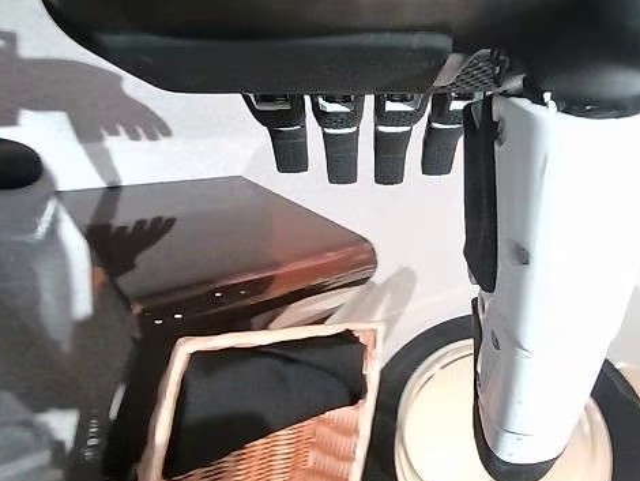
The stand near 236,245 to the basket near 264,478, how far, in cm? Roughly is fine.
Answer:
24 centimetres
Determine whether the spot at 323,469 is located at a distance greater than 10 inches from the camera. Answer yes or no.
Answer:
yes
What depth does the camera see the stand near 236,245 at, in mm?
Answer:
485 millimetres
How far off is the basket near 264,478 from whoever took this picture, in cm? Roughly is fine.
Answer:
47 centimetres
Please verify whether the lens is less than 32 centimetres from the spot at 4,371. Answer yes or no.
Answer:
no
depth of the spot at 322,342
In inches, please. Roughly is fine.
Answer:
18 inches
